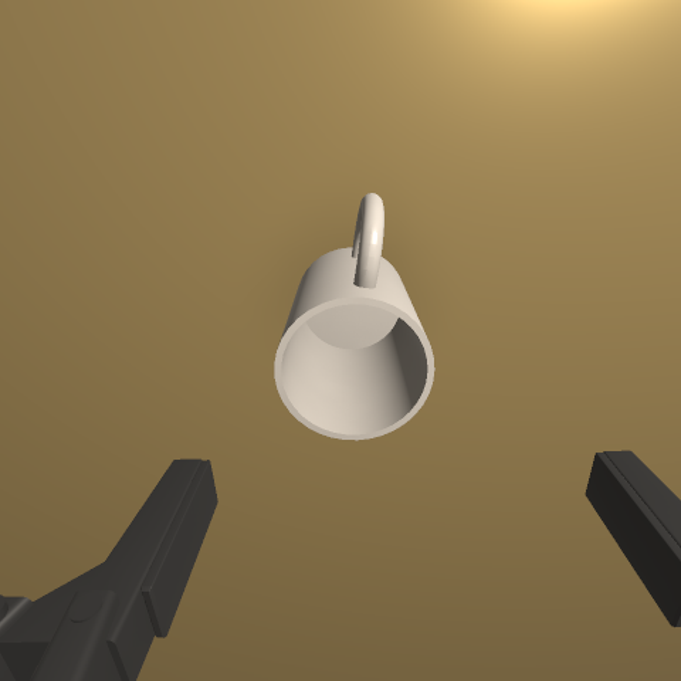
is it lined up with point column 403, row 135 within 4 centimeters or not
Answer in JSON.

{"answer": false}

Gripper-to-point column 295, row 518 alignment offset, please. Report lengths in cm. Answer in JSON. Positive means left and up.

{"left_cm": 6.0, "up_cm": -20.0}

Find: distance between gripper tips and the mug at column 353, row 345. Report lengths in cm. Answer in JSON.

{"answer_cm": 18.7}

How far is point column 295, row 518 beyond where the jaws currently end, along the gripper axis (cm)? Answer in JSON.

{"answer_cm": 18.1}

After going 43 centimeters forward, am I still short of point column 403, row 135? Answer in JSON.

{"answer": false}

